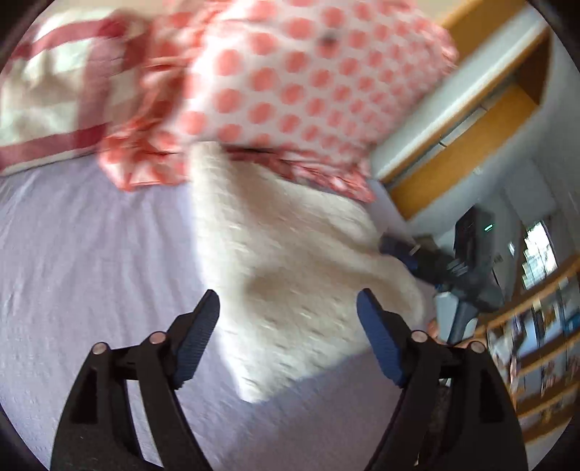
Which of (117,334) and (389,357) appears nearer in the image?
(389,357)

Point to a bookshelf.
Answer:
[537, 344]

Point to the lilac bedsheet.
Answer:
(91, 272)

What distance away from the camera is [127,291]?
0.13 m

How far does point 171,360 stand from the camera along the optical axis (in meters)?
0.06

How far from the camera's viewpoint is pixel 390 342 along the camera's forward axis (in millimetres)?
72

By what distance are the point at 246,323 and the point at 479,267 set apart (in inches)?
9.52

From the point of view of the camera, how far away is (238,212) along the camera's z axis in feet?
0.61

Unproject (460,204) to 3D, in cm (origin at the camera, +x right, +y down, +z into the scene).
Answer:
(139.3, -28.7, 140.6)

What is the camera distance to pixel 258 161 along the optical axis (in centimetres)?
31.9

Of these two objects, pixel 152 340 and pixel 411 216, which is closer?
pixel 152 340

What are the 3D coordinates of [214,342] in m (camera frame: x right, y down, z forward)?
(-0.063, 0.086, 0.163)

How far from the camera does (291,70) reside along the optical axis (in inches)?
7.63

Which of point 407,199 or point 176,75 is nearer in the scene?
point 176,75

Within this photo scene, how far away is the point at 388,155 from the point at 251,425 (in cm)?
76.7

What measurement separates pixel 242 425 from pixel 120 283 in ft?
0.50

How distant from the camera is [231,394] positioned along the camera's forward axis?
5.74 inches

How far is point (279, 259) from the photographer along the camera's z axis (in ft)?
0.60

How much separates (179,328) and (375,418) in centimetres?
28.2

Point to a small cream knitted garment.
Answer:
(290, 261)
